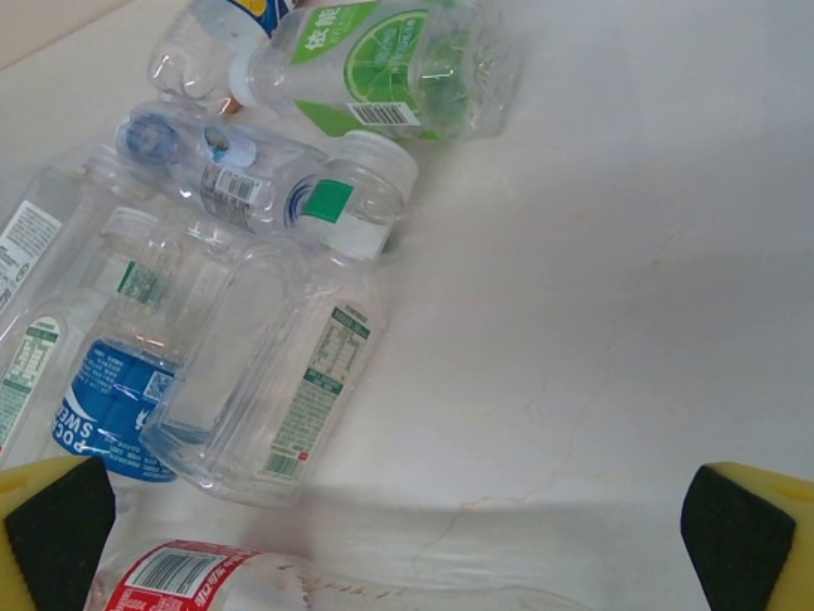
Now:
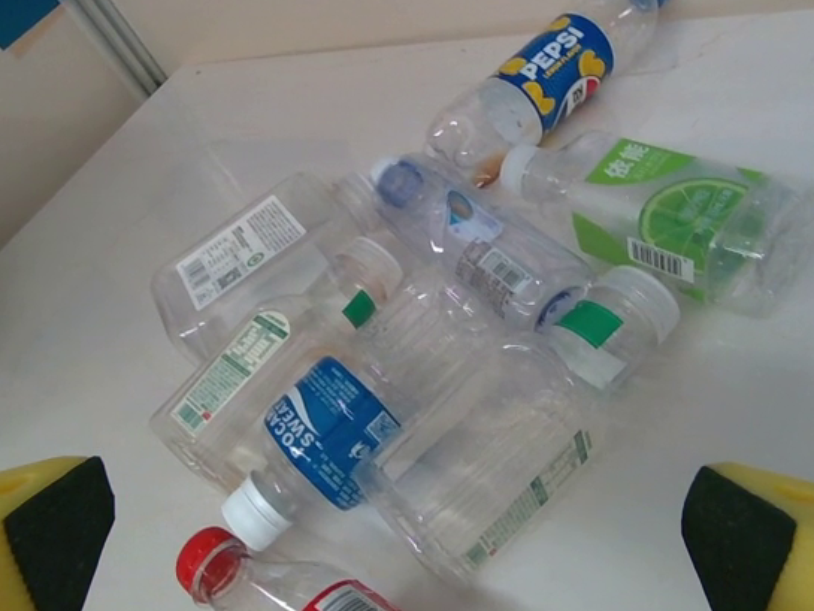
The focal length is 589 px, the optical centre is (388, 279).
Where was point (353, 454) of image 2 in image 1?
[139, 425]
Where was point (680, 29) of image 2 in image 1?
out of view
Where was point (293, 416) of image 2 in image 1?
[68, 412]
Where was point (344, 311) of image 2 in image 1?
[119, 289]
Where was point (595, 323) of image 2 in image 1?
[329, 200]
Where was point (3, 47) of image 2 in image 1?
out of view
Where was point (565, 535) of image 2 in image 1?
[376, 413]
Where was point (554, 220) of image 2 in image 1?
[290, 116]
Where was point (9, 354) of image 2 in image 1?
out of view
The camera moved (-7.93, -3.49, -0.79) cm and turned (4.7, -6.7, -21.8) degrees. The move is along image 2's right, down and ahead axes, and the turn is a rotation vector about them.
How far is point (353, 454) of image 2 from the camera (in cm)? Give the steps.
In image 1: (139, 425)
Lens distortion: small
Corrected for the turn = (139, 425) rotated by (-4.7, 6.7, 21.8) degrees = (168, 380)
Parallax in x = 168 − 353 = -185 px
Pixels from centre = 168 − 388 = -220 px
Depth = (focal length × move right − pixels from centre × move ahead) / parallax = (589 × (-7.93) − (-220) × (-0.79)) / (-185) = (-4670.77 − 173.8) / (-185) = -4844.57 / (-185) = 26.2 cm
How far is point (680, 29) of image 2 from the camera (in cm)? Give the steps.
In image 1: out of view, so can't triangulate
Estimated depth ≈ 44.5 cm
